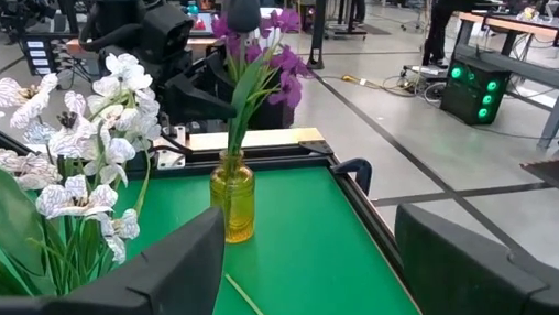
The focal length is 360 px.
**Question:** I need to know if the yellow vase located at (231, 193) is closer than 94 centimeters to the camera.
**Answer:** Yes.

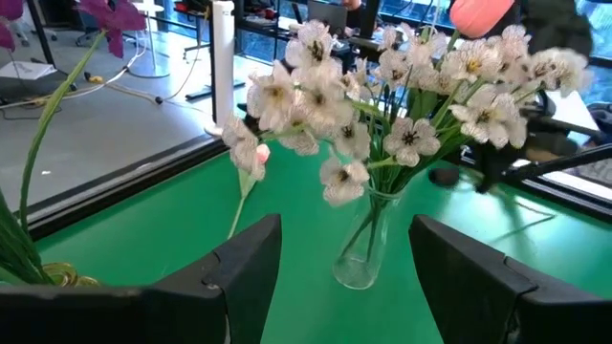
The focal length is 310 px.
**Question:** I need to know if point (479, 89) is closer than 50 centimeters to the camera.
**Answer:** Yes.

